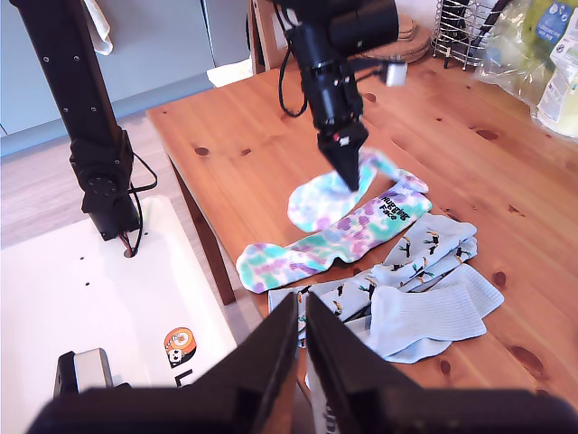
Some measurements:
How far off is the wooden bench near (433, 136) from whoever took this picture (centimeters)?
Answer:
That's 74.8 centimeters.
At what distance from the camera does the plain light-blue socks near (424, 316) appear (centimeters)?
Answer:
It's about 49.0 centimeters away.
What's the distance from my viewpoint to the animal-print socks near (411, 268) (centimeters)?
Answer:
It's 51.6 centimeters away.
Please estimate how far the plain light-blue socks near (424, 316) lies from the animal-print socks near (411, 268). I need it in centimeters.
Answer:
It comes to 6.1 centimeters.
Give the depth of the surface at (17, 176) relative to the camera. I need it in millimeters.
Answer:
It's roughly 1876 millimeters from the lens.
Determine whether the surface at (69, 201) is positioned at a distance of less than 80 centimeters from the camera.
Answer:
No.
